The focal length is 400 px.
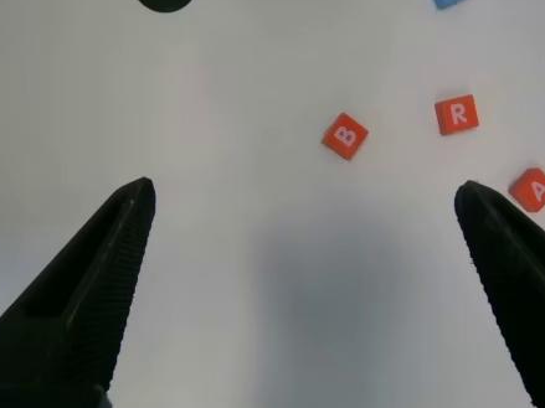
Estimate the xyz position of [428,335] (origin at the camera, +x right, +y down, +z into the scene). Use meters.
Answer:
(0.148, 0.125, 0.378)

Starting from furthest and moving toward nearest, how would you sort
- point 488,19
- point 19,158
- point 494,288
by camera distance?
point 488,19 > point 19,158 > point 494,288

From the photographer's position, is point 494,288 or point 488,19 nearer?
point 494,288

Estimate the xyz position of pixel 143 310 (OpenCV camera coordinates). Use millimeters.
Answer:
(-116, 96, 359)

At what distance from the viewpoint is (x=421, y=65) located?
0.370 metres

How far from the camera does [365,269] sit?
37.2 cm

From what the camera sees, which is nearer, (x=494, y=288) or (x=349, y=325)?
(x=494, y=288)

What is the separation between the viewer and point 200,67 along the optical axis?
14.08 inches

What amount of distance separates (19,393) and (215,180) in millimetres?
303

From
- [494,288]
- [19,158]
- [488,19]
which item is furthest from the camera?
[488,19]

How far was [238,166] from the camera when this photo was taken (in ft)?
1.187

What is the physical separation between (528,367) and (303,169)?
289 mm

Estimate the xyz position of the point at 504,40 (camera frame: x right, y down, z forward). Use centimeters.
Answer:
(21.8, -15.4, 37.5)

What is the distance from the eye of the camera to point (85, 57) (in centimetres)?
35.1

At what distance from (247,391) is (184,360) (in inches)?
2.56

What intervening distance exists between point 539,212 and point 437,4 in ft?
0.718

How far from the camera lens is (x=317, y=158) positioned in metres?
0.366

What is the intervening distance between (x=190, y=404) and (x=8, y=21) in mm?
378

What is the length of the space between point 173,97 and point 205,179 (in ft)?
0.257

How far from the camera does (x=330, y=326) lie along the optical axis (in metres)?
0.371

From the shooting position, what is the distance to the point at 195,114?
1.176 feet

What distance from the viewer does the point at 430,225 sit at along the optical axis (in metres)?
0.375
